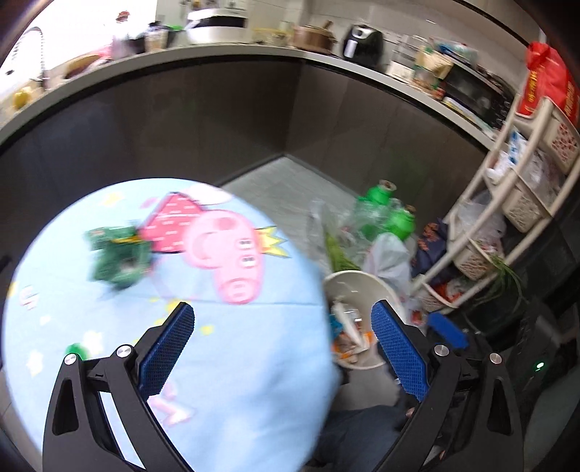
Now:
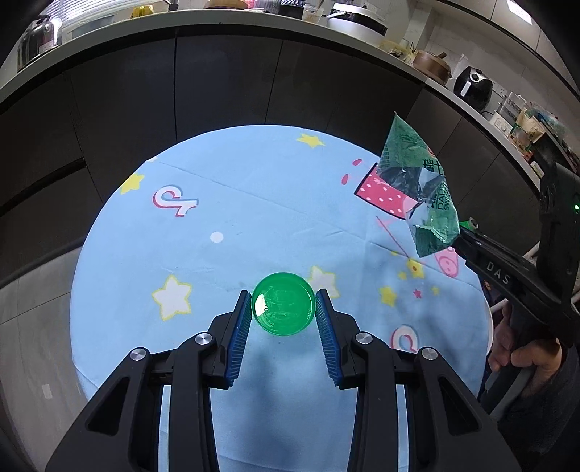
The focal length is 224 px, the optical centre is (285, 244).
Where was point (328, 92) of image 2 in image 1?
[188, 110]
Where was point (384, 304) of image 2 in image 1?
hidden
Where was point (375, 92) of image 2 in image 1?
[244, 88]
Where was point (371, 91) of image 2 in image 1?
[239, 89]
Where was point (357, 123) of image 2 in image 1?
[236, 125]
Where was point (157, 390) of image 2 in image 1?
on the gripper
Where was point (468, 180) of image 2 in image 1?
[375, 141]
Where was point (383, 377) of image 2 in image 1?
on the gripper
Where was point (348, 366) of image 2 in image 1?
on the gripper
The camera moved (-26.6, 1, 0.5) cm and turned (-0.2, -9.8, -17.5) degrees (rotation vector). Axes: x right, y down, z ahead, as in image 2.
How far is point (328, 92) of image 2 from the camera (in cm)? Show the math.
Same point in image 1: (188, 110)
Lens distortion: too large to triangulate
Estimated depth ≈ 76.4 cm
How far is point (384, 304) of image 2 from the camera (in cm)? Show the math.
Same point in image 1: hidden, so can't triangulate
Estimated depth ≈ 21.0 cm
